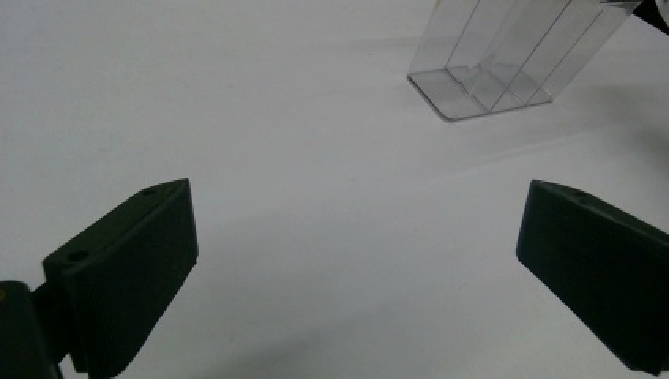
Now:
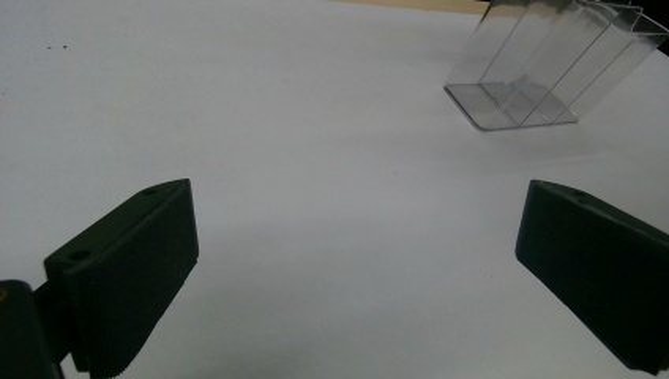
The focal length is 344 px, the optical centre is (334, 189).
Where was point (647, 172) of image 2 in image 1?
[629, 149]
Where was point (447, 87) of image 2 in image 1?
[410, 76]
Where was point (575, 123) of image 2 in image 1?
[549, 103]
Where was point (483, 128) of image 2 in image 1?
[450, 118]
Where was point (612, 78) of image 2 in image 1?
[586, 50]
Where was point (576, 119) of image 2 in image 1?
[550, 98]
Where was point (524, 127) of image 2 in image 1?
[496, 111]
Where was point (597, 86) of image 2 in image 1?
[570, 60]
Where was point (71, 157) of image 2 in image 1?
out of view
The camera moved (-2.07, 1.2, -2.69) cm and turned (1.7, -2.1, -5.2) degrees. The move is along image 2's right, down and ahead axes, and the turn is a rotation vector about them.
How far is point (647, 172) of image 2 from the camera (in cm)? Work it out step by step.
Match in image 1: (629, 149)
Lens distortion: small
Corrected for the turn = (629, 149) rotated by (-1.7, 2.1, 5.2) degrees = (653, 186)
Parallax in y = 186 - 172 = 14 px
Pixels from centre = 186 - 189 = -3 px
Depth = (focal length × move down - pixels from centre × move ahead) / parallax = (344 × 1.2 - (-3) × (-2.69)) / 14 = (412.8 - 8.07) / 14 = 404.73 / 14 = 28.9 cm
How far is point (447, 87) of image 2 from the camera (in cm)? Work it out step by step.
Match in image 1: (410, 76)
Lens distortion: small
Corrected for the turn = (410, 76) rotated by (-1.7, 2.1, 5.2) degrees = (432, 94)
Parallax in x = 432 - 447 = -15 px
Pixels from centre = 432 - 334 = 98 px
Depth = (focal length × move right - pixels from centre × move ahead) / parallax = (344 × (-2.07) - 98 × (-2.69)) / (-15) = (-712.08 - (-263.62)) / (-15) = -448.46 / (-15) = 29.9 cm
